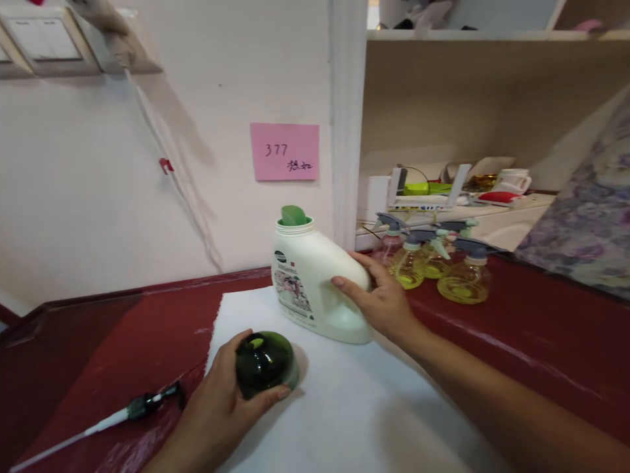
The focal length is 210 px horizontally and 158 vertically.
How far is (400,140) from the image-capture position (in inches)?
36.83

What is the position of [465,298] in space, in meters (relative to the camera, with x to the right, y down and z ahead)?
(0.293, 0.162, 0.440)

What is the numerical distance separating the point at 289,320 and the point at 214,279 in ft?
0.896

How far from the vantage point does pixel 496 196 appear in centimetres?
79.6

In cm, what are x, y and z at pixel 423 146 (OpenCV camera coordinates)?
(46.7, -51.7, 95.4)

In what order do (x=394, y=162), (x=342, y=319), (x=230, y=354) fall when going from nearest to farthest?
(x=230, y=354) → (x=342, y=319) → (x=394, y=162)

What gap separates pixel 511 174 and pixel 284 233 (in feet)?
3.088

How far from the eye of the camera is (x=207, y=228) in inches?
18.48

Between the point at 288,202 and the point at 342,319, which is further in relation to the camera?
the point at 288,202

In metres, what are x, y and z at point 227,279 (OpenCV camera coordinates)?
(-0.237, 0.156, 0.539)

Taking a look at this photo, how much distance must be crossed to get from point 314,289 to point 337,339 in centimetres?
13.4

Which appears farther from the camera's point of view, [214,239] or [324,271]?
[214,239]

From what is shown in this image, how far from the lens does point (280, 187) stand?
0.466m

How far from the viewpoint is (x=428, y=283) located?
0.488 m

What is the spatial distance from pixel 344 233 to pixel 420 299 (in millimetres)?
263

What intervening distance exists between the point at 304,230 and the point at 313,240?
0.075 feet

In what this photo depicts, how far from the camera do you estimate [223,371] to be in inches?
9.14

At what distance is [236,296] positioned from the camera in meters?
0.476

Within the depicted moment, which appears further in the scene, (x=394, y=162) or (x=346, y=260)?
(x=394, y=162)

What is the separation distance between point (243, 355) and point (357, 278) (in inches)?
7.61

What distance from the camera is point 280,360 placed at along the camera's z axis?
0.264 metres

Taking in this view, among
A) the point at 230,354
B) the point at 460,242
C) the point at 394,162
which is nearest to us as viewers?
the point at 230,354

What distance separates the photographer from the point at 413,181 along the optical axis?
87.2 centimetres
